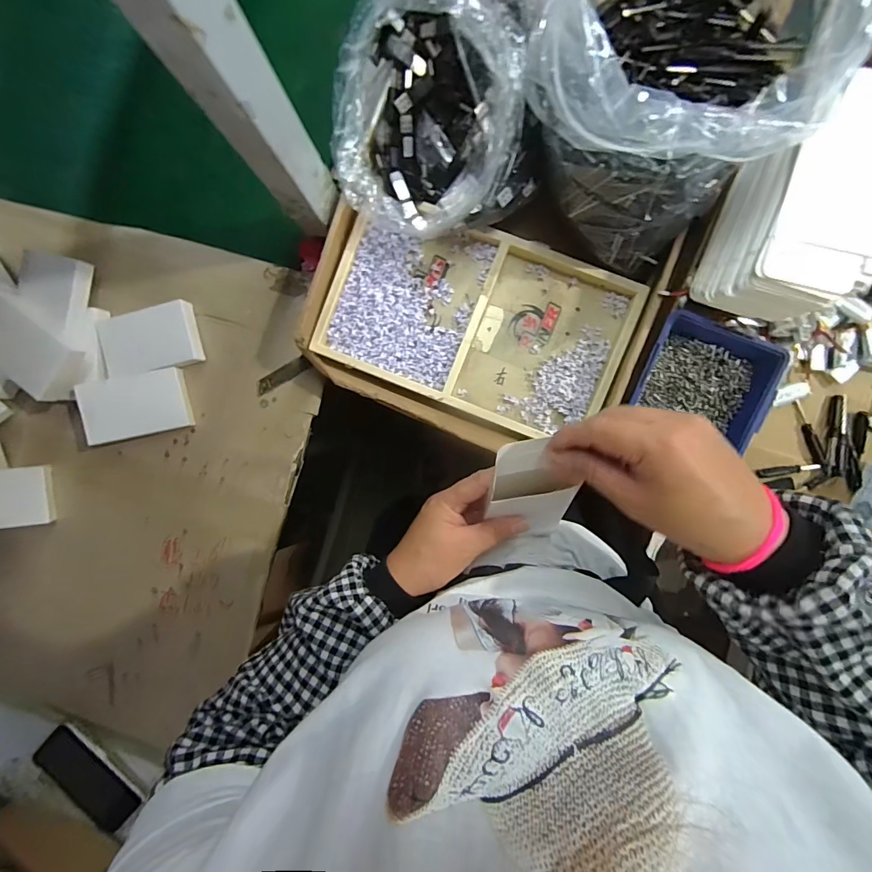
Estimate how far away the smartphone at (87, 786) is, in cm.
54.6
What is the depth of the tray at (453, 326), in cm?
46.7
